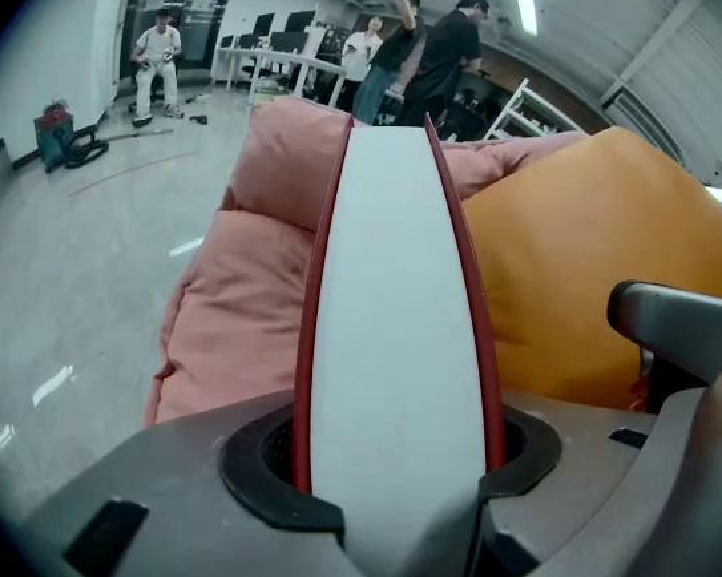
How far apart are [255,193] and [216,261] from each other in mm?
98

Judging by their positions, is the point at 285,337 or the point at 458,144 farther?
the point at 458,144

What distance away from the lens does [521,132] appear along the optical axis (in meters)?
2.102

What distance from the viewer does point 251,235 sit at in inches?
9.37

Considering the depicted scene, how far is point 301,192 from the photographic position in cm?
23.4

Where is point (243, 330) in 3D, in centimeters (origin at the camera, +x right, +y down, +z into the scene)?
(-12.3, 4.4, 19.8)

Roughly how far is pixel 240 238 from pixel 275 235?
45 millimetres

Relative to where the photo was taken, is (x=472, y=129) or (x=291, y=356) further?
(x=472, y=129)

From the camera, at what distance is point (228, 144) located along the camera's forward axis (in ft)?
3.895

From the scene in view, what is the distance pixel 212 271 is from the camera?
213 mm

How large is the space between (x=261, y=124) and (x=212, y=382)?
29.1 centimetres

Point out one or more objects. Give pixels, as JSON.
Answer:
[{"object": "book", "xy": [396, 306]}]

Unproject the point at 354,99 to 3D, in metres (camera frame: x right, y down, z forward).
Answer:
(-0.144, -2.116, 1.763)

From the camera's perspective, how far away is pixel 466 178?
0.847 feet

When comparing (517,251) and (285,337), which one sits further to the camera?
(285,337)

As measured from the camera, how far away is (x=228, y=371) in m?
0.168

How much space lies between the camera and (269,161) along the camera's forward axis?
8.39 inches

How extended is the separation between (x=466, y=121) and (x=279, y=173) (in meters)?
2.602
